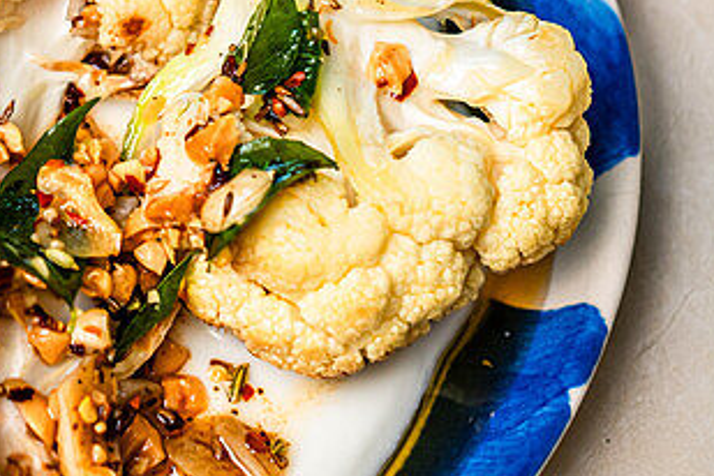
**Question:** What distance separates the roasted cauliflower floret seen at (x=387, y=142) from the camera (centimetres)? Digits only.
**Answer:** 57.4

